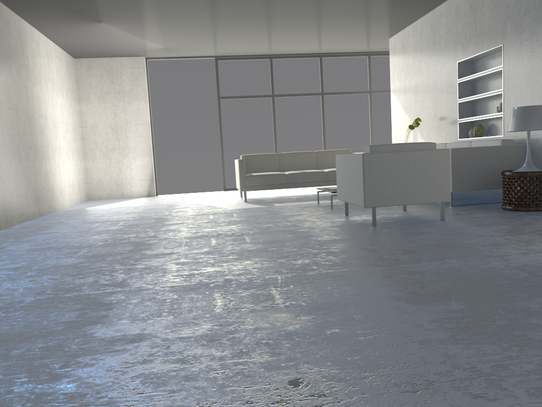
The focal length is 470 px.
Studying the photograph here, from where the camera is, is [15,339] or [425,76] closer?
[15,339]

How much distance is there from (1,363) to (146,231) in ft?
8.96

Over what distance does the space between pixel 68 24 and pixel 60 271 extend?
4658mm

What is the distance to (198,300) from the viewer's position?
2071 millimetres

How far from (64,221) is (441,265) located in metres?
4.42

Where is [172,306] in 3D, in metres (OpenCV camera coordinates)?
(-0.42, 0.44, 2.00)

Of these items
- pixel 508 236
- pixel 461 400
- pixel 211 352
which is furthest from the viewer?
pixel 508 236

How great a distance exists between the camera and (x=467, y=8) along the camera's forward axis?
569 cm

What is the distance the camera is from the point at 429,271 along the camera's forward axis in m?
2.33

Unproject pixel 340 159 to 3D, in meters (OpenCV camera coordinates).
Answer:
(0.65, -0.41, 4.35)

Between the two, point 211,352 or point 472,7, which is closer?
point 211,352

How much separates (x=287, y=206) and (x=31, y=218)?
10.3 feet

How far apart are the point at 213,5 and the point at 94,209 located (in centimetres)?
326

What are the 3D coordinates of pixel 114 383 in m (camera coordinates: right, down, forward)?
(-0.44, 0.51, 1.33)

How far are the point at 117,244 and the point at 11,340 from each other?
1.95 m

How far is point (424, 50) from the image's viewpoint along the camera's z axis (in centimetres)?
684

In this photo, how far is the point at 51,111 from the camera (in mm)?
6786

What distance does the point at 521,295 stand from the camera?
1.89 m

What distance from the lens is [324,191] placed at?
18.9 feet

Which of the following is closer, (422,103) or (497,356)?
(497,356)

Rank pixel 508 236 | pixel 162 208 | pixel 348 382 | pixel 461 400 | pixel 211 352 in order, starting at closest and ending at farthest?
pixel 461 400
pixel 348 382
pixel 211 352
pixel 508 236
pixel 162 208

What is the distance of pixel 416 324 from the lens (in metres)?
1.64

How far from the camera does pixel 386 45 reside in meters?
8.55
